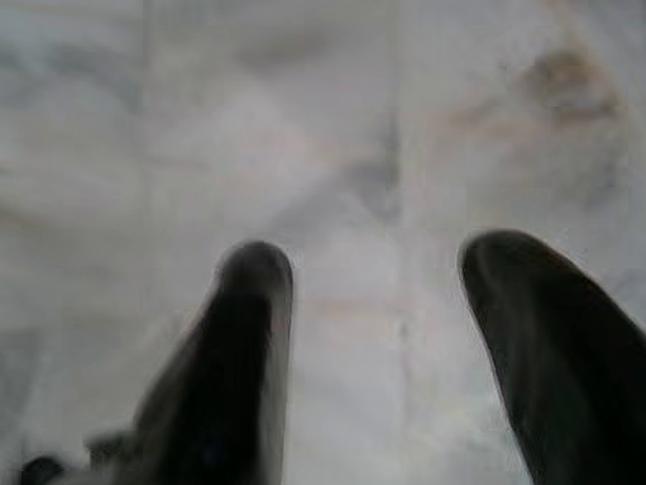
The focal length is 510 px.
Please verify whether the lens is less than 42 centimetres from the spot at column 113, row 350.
No.

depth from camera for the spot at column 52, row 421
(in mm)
610 millimetres.

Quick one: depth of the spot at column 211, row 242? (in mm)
620 millimetres.

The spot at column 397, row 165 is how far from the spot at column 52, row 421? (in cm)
52.1 centimetres.

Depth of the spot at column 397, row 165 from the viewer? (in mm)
635 millimetres.

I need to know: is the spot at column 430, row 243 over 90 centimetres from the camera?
No.

